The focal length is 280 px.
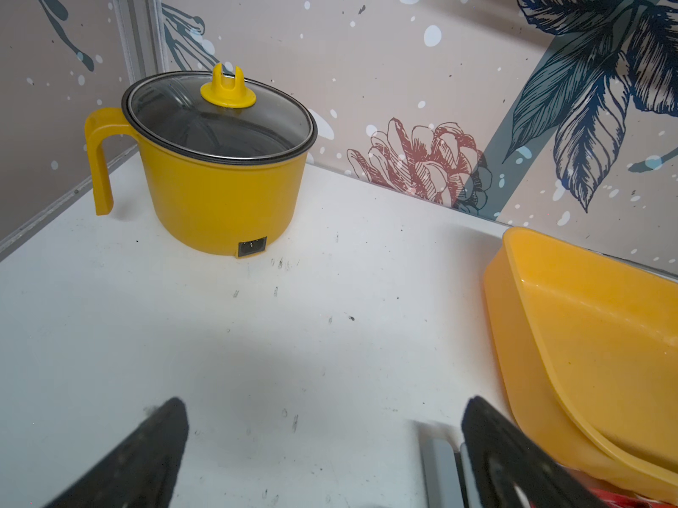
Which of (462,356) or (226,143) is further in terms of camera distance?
(462,356)

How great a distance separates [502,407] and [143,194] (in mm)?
447

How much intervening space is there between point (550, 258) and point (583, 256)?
3.7 cm

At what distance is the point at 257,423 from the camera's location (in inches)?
8.51

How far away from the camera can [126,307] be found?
242mm

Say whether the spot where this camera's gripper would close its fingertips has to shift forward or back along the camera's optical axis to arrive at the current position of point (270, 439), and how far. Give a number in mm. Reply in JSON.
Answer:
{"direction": "forward", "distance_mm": 116}

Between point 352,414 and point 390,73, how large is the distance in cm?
42.7

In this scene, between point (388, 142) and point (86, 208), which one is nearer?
point (86, 208)

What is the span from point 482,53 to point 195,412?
0.520 meters

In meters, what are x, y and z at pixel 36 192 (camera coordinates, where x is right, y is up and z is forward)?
(-0.359, 0.068, 0.315)

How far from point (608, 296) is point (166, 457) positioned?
0.525 m

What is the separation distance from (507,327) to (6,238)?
0.557 m

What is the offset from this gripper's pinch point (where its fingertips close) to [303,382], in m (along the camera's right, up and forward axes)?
(-0.026, -0.055, 0.150)

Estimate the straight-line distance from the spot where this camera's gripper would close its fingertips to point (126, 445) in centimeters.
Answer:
5.5

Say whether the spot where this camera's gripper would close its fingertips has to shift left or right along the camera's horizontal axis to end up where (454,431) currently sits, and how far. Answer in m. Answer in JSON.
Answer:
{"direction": "right", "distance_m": 0.105}

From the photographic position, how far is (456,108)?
0.449 metres

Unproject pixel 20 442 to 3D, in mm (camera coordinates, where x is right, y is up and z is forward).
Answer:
(-202, -112, 171)

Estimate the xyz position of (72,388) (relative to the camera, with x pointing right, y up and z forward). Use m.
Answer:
(-0.192, -0.091, 0.195)

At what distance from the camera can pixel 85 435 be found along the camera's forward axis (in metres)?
0.182

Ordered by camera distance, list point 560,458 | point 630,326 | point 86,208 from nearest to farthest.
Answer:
point 560,458, point 86,208, point 630,326

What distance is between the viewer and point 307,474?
206mm

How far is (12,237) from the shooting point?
0.979ft

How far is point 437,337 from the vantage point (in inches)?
12.50

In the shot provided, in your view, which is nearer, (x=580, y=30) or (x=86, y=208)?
(x=86, y=208)

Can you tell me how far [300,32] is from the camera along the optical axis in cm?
40.2

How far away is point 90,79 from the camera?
1.143ft

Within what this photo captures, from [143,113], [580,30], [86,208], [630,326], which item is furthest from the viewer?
[630,326]
